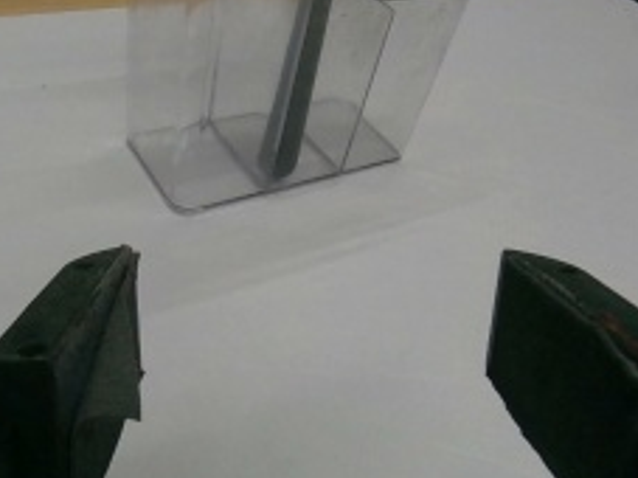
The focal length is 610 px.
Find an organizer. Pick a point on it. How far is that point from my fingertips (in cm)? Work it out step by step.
Where the fingertips would meet: pixel (311, 300), depth: about 11.2 cm
Organizer: pixel (290, 21), depth: about 20.7 cm
Forward = object depth - fingertip depth = 20.7 - 11.2 = 9.5 cm
Right of the fingertips: about 0.2 cm
Down from the fingertips: about -9.0 cm
Distance = sqrt(forward^2 + right^2 + down^2) = sqrt(9.5^2 + 0.2^2 + (-9.0)^2) = 13.1 cm
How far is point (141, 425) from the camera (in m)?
0.181
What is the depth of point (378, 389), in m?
0.206
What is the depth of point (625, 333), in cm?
7.3
